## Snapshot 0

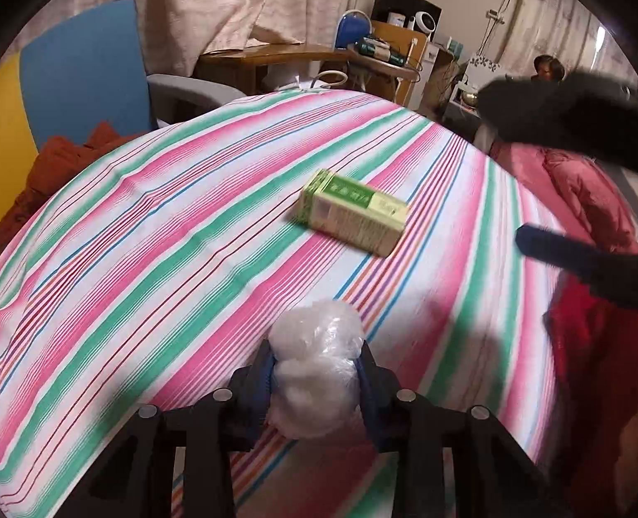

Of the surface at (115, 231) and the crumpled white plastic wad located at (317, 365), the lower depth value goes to the crumpled white plastic wad located at (317, 365).
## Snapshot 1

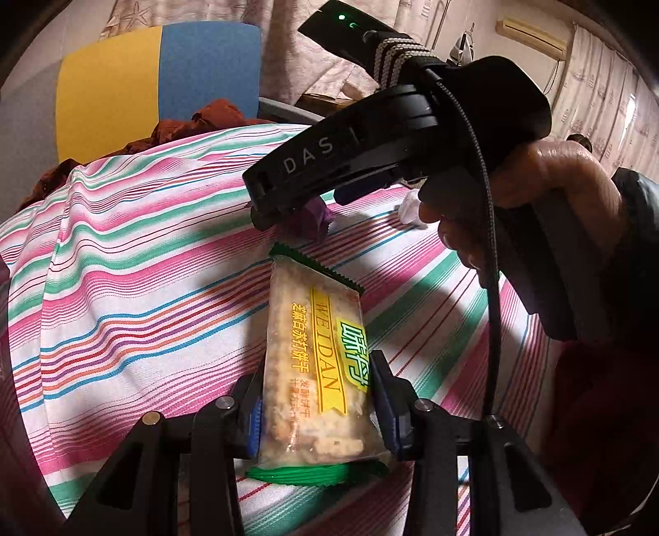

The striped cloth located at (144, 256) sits 14.5 cm from the camera.
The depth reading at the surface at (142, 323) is 11.2 cm.
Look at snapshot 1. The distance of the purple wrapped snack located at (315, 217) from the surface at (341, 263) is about 3.8 cm.
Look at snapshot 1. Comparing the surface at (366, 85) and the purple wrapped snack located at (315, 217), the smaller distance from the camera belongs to the purple wrapped snack located at (315, 217).
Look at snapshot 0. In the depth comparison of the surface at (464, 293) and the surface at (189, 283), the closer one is the surface at (189, 283).
